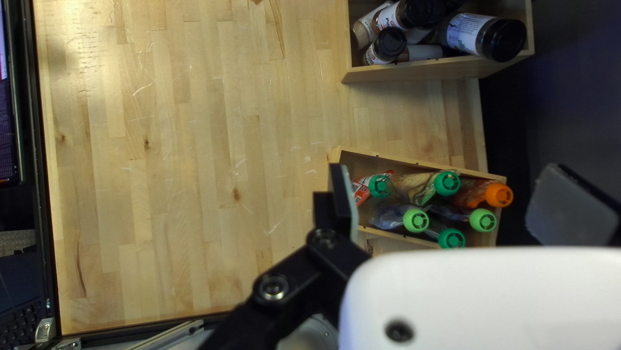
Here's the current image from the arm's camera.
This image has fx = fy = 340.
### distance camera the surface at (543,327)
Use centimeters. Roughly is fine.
7 centimeters

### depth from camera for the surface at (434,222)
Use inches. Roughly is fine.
23 inches

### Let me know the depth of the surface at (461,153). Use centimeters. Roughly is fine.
63 centimeters

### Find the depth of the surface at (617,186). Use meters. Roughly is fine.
0.56 meters

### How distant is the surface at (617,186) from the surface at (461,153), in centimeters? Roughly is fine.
24 centimeters

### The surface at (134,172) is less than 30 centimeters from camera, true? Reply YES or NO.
NO

